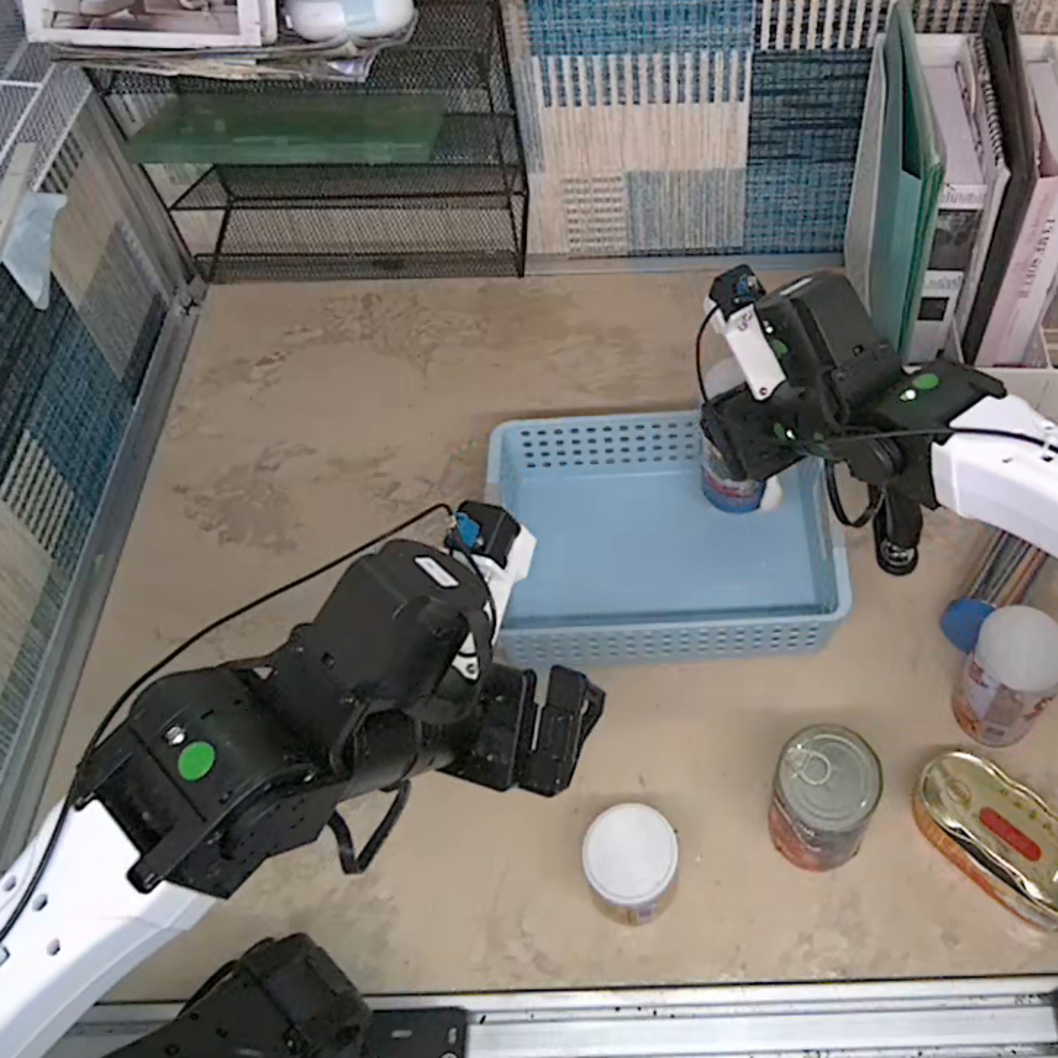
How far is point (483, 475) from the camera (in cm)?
95.9
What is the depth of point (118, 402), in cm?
115.4
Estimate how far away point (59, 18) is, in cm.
81.9
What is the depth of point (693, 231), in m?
1.243
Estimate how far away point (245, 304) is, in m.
1.215
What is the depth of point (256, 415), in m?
1.122
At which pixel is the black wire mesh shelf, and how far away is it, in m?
(457, 213), 1.214 m
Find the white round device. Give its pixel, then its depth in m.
(337, 2), 0.870 m
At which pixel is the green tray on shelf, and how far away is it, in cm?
(342, 129), 103.6 cm
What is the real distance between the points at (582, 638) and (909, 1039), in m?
0.369
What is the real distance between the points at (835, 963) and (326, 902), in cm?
37.7
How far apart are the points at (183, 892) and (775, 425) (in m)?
0.466
